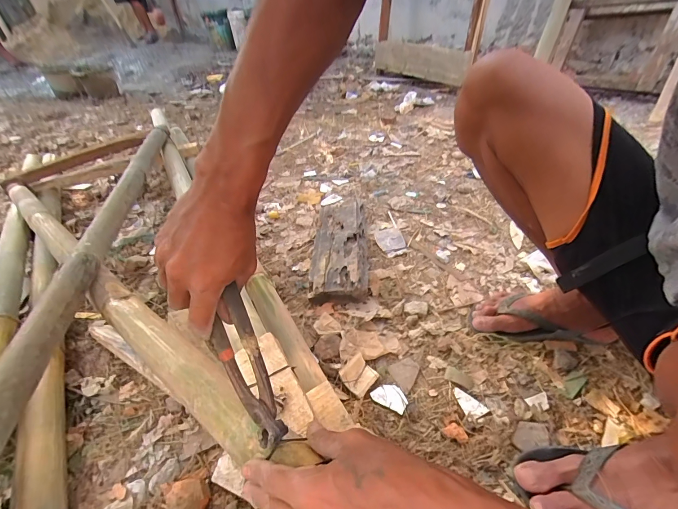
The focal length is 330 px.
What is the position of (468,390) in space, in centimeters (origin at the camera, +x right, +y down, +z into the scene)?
(21.5, 22.5, 54.8)

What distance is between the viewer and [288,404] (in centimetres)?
36.5

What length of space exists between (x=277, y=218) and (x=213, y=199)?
29.53 inches

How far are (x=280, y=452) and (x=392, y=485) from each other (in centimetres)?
11.6

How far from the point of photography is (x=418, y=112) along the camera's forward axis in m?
1.799

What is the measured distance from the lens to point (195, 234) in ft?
0.990

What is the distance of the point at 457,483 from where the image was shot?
234 mm

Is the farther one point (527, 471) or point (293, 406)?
point (527, 471)

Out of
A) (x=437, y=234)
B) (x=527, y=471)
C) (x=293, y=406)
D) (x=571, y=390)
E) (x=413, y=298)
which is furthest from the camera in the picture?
(x=437, y=234)

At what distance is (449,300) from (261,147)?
21.72 inches

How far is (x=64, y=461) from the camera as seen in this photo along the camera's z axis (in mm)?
487

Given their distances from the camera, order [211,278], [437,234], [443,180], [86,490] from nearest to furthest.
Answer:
[211,278]
[86,490]
[437,234]
[443,180]

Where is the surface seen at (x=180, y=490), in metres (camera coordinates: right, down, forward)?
(-0.213, 0.318, 0.446)

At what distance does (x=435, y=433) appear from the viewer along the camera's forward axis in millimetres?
501

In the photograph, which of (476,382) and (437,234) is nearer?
(476,382)

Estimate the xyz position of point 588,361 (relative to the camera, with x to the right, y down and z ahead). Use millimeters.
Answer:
(431, 185, 571)

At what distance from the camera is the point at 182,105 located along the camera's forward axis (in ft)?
7.281

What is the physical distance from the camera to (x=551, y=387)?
0.541 meters

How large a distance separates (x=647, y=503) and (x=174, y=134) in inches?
74.46

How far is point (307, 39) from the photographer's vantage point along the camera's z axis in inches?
11.10

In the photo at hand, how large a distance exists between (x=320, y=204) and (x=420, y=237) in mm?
357

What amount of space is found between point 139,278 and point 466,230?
2.888ft
